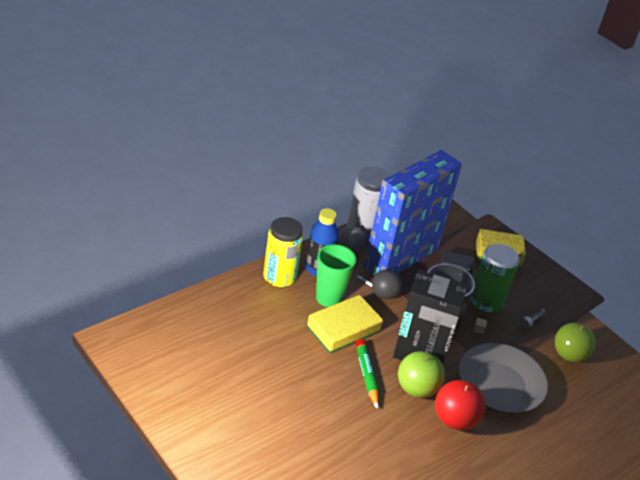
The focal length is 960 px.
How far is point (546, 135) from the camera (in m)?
3.602
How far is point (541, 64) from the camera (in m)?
4.009
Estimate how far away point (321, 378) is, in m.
1.636
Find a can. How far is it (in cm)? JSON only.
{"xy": [494, 277], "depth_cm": 175.0}
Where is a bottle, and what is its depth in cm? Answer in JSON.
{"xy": [321, 238], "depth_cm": 176.6}
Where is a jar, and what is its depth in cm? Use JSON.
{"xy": [283, 251], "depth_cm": 172.6}
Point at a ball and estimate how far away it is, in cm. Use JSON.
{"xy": [352, 239], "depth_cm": 184.5}
